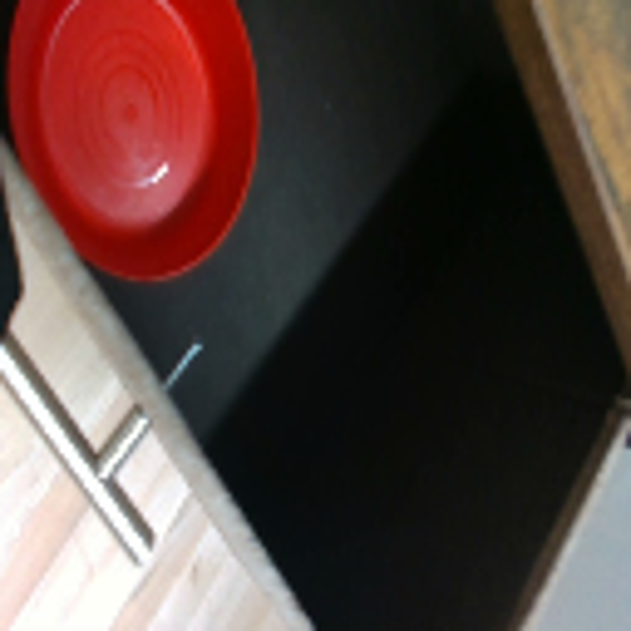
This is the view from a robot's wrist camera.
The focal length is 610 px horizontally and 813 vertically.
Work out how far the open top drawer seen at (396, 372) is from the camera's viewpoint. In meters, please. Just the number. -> 0.368
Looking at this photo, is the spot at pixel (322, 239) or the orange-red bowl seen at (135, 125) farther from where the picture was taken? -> spot at pixel (322, 239)
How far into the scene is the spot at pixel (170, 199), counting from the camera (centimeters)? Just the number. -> 33.9
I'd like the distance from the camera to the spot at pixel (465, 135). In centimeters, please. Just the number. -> 41.0
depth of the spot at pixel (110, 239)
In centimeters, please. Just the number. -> 32.2
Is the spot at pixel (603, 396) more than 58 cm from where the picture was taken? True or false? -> False
